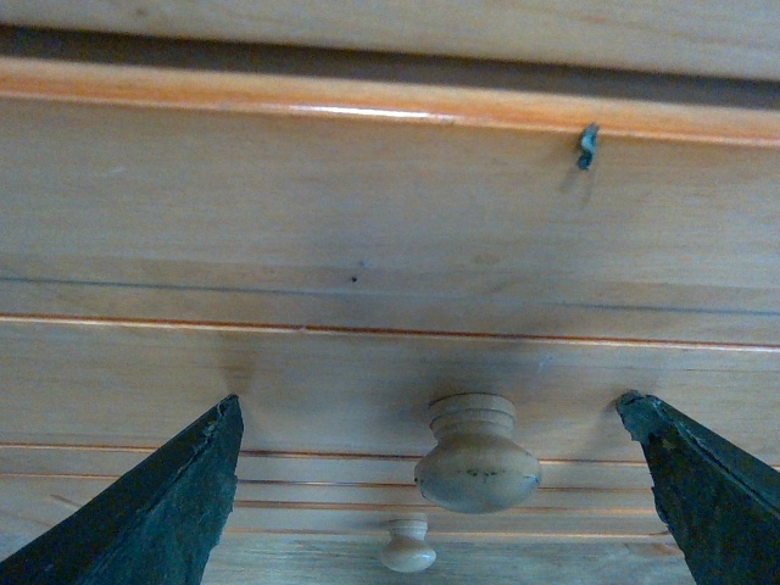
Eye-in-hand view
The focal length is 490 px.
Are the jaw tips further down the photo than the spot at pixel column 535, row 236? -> yes
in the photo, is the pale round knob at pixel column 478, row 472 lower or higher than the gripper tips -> lower
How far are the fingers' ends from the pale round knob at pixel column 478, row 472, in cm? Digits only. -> 1.7
